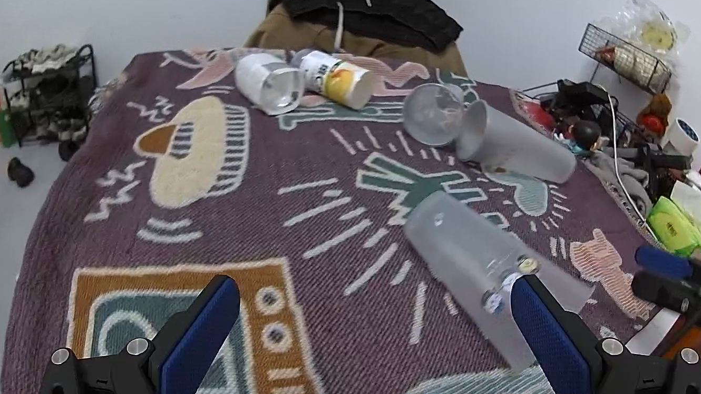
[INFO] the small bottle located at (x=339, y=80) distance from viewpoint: 0.455 m
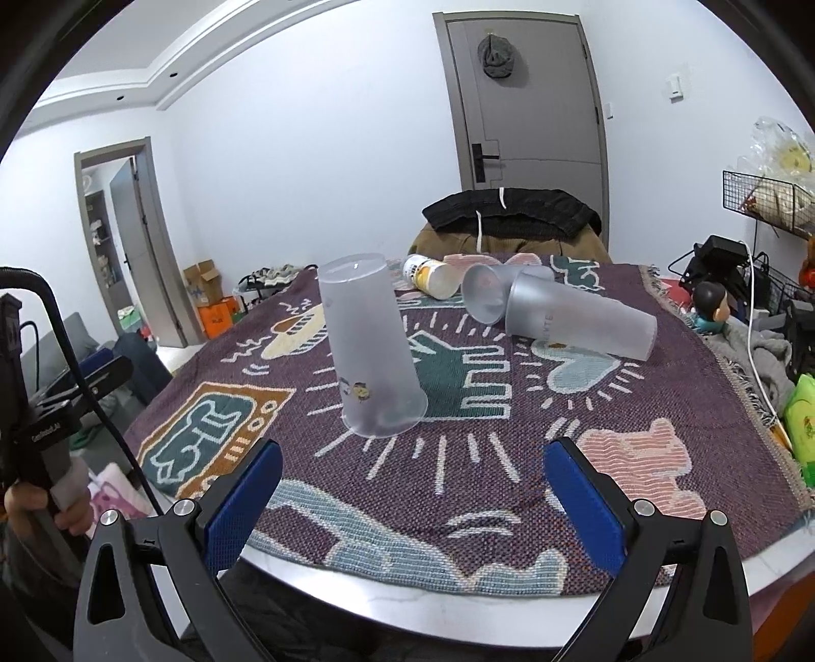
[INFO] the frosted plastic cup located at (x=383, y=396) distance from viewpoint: 0.269 m
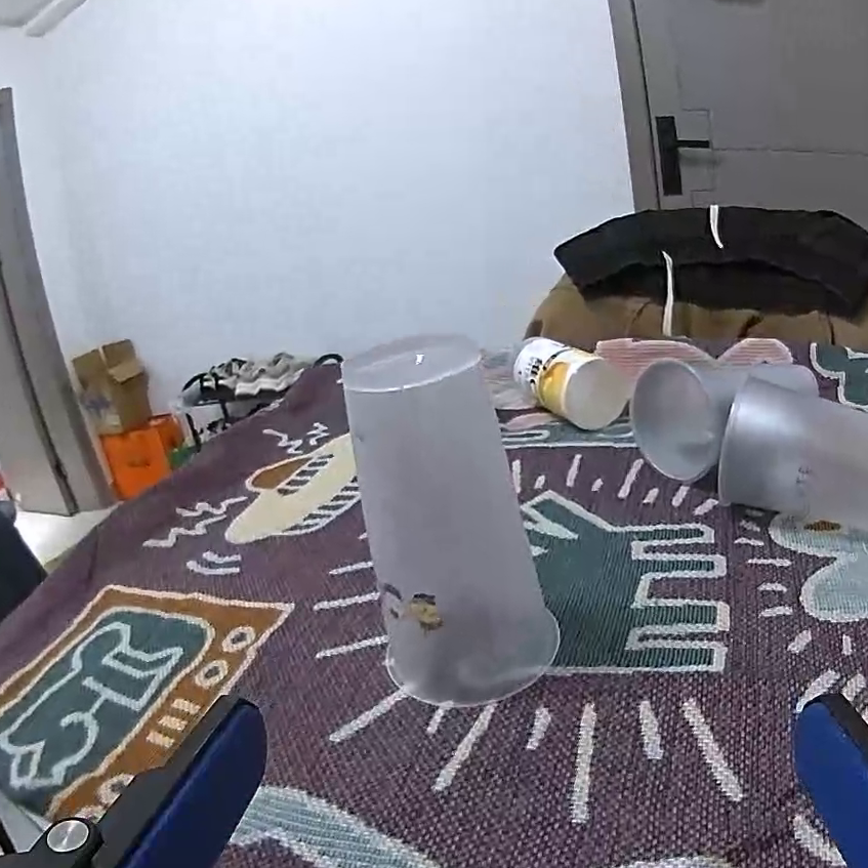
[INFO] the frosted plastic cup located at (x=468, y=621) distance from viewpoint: 0.269 m
